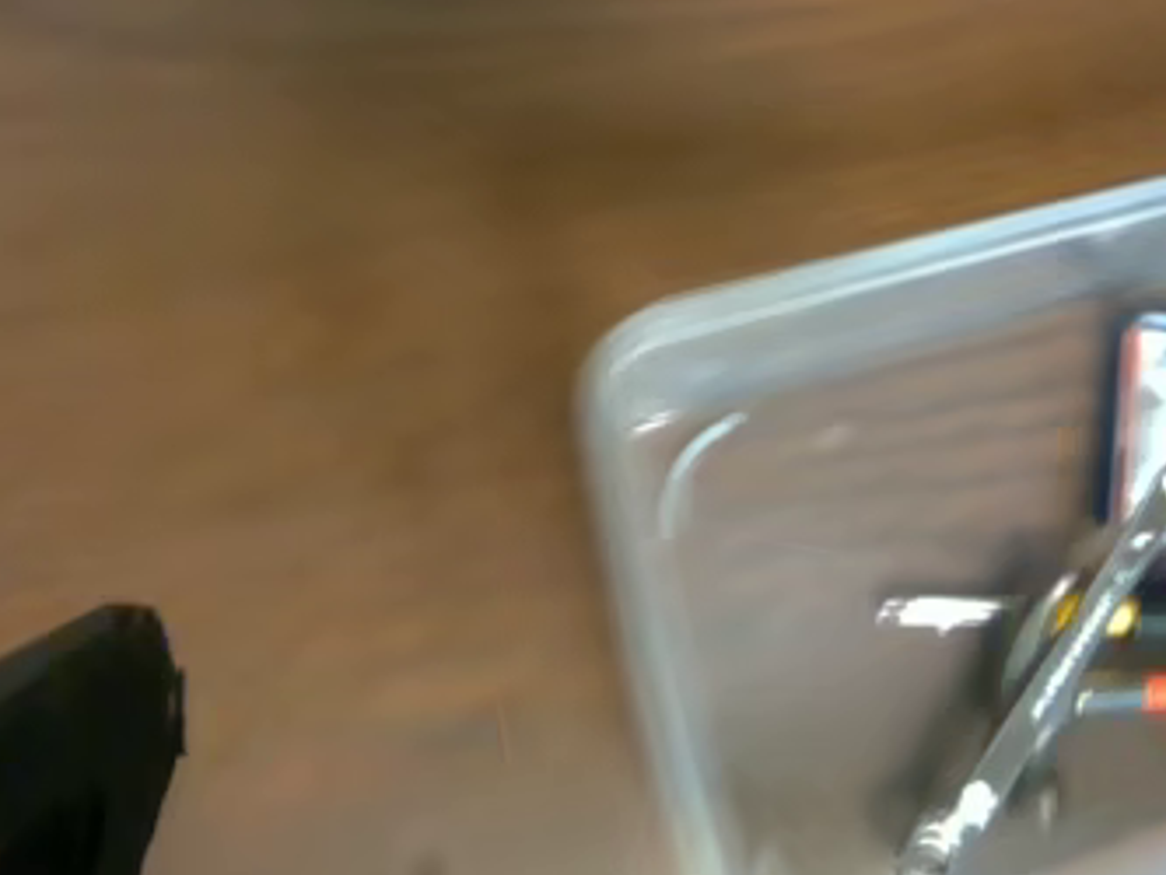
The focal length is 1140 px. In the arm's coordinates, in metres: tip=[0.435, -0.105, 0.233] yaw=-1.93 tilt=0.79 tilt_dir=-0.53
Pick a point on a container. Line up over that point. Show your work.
Container: pixel (842, 411)
Going straight down, the gripper lands at: (580, 656)
Gap right in the picture: about 0.077 m
Gap up in the picture: about 0.074 m
Picture right, in the arm's axes = (cos(yaw), sin(yaw)) = (cos(-1.93), sin(-1.93)) = (-0.352, -0.936)
Picture up, in the arm's axes = (-sin(yaw), cos(yaw)) = (0.936, -0.352)
Move = gap right * picture right + gap up * picture up = 0.077 * (-0.352, -0.936) + 0.074 * (0.936, -0.352) = (0.042, -0.098) m
Target = tip + move = (0.435, -0.105) + (0.042, -0.098) = (0.477, -0.203) m
Distance to move = sqrt(0.042^2 + (-0.098)^2) = 0.107 m
Lined up before moving (within 0.02 m)? 0.107 >= 0.02, so no
